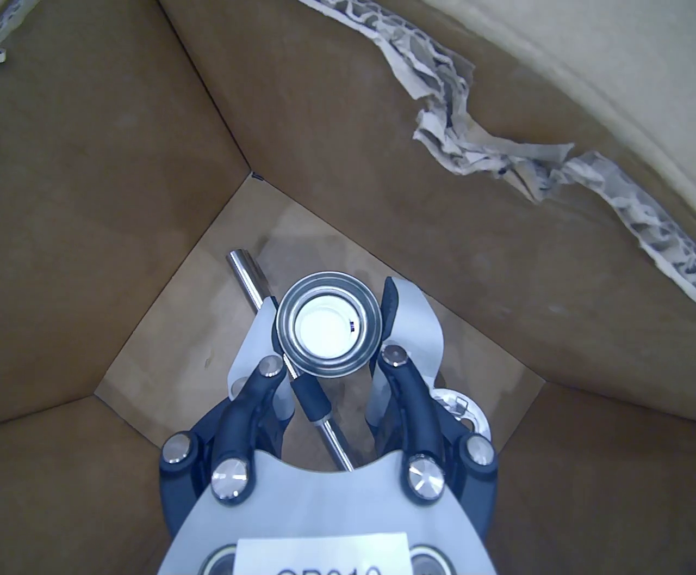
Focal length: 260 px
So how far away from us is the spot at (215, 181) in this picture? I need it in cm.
18.6 centimeters
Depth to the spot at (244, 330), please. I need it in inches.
8.2 inches
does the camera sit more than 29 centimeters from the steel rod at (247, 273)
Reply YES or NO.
NO
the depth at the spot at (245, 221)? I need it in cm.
21.4 centimeters
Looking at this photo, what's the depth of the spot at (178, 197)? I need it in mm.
164 millimeters
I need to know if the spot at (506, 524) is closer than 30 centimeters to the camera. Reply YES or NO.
YES
